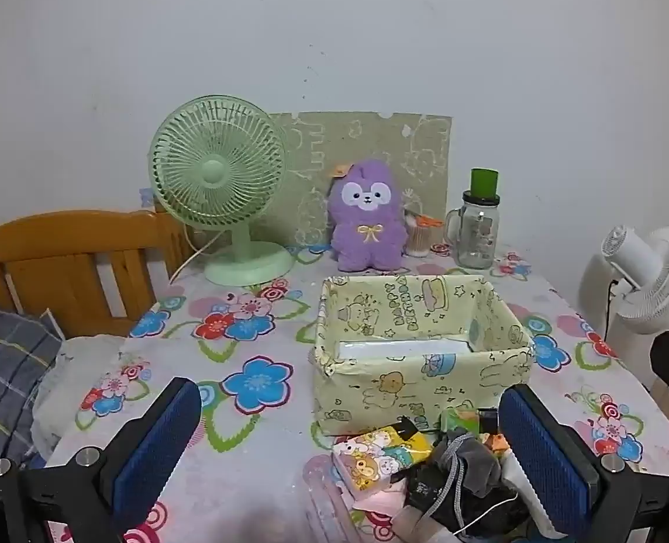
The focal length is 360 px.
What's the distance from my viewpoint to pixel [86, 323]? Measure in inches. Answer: Maybe 32.6 in.
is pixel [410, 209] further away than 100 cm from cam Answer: No.
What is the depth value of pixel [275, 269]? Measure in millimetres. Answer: Around 643 mm.
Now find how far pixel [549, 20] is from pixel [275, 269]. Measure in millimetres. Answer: Estimated: 810 mm.
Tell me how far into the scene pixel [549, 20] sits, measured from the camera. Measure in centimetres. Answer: 54.5 cm or so.
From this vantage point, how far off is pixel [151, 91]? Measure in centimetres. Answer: Roughly 62.3 cm from the viewpoint.
